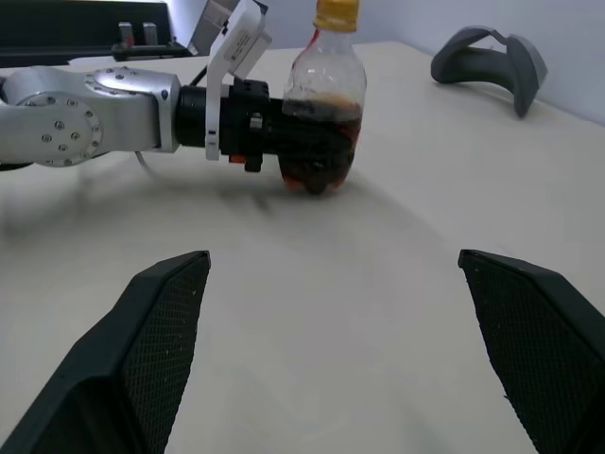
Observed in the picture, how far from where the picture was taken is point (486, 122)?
0.53 metres

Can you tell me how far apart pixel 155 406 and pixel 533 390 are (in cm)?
7.2

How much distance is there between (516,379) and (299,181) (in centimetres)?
27.2

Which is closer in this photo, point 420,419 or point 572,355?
point 572,355

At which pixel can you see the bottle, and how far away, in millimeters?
(323, 108), 295 millimeters

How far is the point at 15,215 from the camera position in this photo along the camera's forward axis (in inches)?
11.84

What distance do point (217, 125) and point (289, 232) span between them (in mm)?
102

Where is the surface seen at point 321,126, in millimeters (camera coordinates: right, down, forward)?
(18, -83, 301)

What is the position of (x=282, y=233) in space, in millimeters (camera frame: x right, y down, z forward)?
(-14, 4, 309)

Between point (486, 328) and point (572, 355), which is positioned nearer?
point (572, 355)

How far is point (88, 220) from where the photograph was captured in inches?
11.93

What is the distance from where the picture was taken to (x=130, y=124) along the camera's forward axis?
10.89 inches

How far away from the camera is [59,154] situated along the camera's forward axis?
26.3 centimetres

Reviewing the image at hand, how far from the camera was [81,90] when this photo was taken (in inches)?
10.08

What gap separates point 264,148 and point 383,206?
0.408 feet

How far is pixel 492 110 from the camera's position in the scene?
1.846 feet

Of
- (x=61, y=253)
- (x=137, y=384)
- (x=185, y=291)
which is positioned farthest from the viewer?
(x=61, y=253)

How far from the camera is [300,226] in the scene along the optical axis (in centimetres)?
31.7
